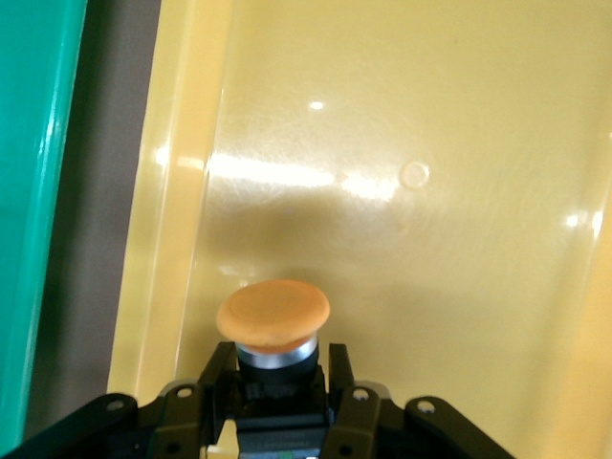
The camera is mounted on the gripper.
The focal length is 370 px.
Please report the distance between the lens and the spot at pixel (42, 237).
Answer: 171 mm.
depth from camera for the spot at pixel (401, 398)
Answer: 210 mm.
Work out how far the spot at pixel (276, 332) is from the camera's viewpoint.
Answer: 121 mm.
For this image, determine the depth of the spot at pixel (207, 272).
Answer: 198 mm.
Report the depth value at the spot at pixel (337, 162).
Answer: 195 mm.
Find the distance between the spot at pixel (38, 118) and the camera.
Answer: 187 mm.
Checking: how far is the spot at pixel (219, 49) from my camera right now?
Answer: 183 mm.
